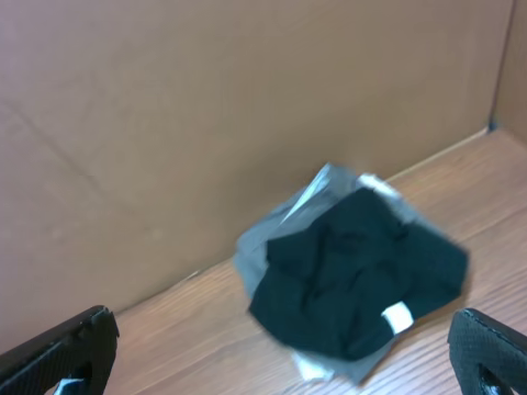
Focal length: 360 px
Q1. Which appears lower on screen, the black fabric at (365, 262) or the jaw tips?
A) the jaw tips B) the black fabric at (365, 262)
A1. A) the jaw tips

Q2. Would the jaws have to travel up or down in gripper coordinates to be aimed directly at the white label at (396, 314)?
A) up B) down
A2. B) down

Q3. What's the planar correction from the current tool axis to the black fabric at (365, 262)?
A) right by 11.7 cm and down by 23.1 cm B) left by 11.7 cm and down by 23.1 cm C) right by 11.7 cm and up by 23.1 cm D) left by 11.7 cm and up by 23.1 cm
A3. A) right by 11.7 cm and down by 23.1 cm

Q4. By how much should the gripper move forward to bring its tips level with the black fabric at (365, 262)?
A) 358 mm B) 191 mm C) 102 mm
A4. A) 358 mm

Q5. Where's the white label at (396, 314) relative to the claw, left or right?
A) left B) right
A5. B) right

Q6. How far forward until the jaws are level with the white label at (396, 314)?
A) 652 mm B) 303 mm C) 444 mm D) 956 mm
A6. B) 303 mm

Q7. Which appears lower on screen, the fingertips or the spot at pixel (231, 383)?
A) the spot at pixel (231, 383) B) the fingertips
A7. A) the spot at pixel (231, 383)

